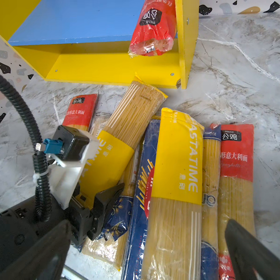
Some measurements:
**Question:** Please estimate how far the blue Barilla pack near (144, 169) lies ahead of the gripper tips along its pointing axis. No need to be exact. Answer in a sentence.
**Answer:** The approach depth from the fingertips to the blue Barilla pack near (144, 169) is about 17 centimetres.

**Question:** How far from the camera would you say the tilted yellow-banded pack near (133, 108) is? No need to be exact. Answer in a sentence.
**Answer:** The tilted yellow-banded pack near (133, 108) lies at roughly 32 centimetres from the camera.

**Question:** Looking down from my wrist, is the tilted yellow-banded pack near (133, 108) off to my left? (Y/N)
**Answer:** Y

